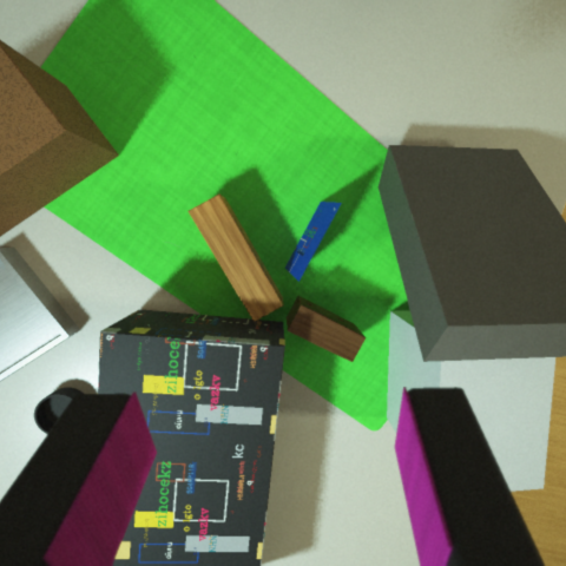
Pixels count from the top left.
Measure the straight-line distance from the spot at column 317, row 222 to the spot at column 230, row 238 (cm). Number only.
7.4
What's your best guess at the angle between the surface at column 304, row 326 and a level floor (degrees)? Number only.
0
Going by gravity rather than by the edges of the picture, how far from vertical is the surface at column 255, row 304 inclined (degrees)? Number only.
90
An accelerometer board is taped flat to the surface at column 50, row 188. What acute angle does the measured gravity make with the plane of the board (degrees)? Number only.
0
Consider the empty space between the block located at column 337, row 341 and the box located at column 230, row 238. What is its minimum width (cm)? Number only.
1.2
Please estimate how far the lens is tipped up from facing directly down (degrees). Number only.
8
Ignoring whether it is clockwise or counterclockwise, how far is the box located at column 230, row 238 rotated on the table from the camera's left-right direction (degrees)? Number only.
61
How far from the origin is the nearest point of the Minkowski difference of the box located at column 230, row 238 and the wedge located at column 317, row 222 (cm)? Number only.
1.5
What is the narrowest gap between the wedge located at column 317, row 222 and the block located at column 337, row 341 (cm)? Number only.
2.1
